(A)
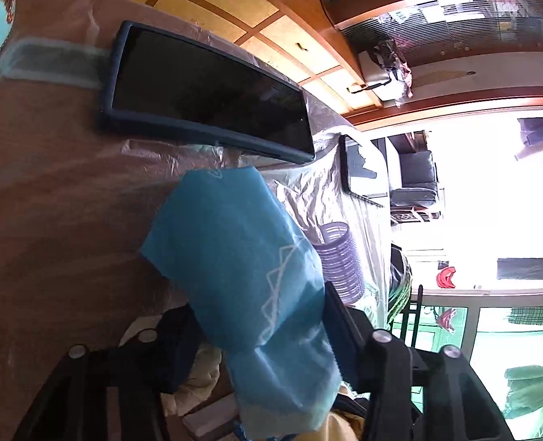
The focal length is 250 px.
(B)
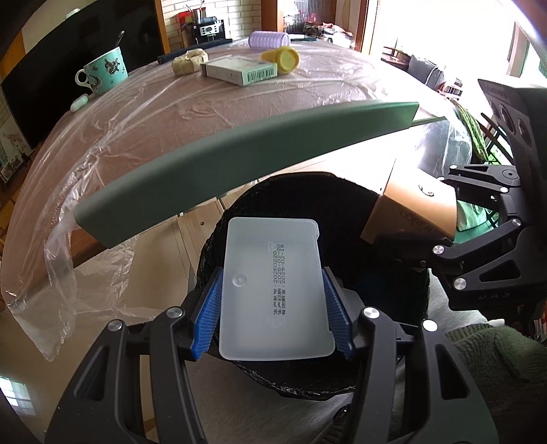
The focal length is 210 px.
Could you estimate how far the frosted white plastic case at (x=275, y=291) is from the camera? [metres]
It's 0.098 m away.

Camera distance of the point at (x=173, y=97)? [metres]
Roughly 0.178 m from the viewpoint.

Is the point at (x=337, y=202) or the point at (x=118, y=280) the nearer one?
The point at (x=337, y=202) sits closer.

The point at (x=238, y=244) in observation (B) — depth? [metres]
0.112 m from the camera.

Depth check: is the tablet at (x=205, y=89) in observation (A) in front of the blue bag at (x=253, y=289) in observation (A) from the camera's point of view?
no

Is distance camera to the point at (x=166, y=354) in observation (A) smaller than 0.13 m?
yes

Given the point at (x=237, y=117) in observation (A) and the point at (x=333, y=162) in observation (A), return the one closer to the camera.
The point at (x=237, y=117) in observation (A) is nearer the lens.

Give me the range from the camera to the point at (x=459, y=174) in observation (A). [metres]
Depth: 2.214 m.

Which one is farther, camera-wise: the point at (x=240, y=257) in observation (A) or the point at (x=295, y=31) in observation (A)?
Probably the point at (x=295, y=31) in observation (A).

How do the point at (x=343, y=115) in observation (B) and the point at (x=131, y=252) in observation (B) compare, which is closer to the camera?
Going with the point at (x=343, y=115) in observation (B).

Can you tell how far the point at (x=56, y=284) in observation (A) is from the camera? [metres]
0.097 m, roughly.

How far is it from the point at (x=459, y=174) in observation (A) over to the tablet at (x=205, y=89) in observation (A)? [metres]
Somewhere around 3.035 m.

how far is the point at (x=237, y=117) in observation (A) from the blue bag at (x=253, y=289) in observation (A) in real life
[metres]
I'd say 0.143 m.

